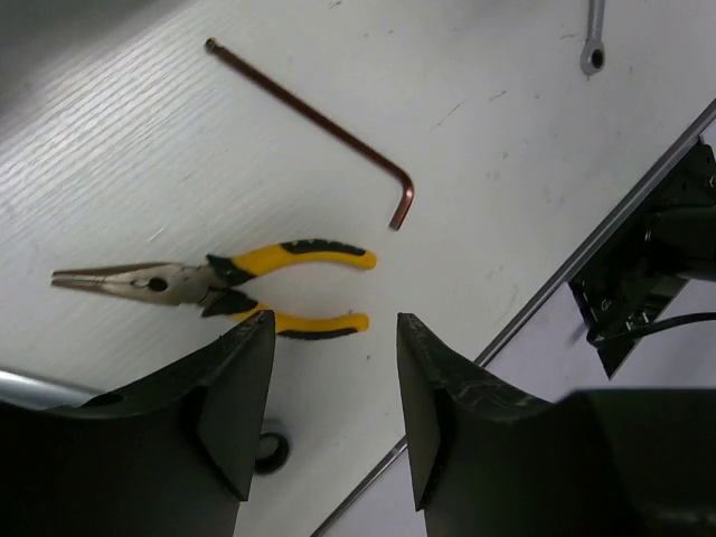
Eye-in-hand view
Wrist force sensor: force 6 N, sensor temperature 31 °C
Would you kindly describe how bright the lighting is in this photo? Rather dim, with darker edges.
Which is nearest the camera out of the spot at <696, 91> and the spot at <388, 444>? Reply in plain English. In the comparison between the spot at <696, 91> and the spot at <388, 444>, the closer to the camera is the spot at <388, 444>.
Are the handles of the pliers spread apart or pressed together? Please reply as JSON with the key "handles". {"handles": "spread apart"}
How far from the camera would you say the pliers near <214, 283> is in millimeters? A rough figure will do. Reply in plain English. The z-distance from the camera to the pliers near <214, 283> is 227 mm.
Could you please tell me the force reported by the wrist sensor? 6 N
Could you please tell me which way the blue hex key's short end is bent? It's copper-brown, not blue; its short end points downward.
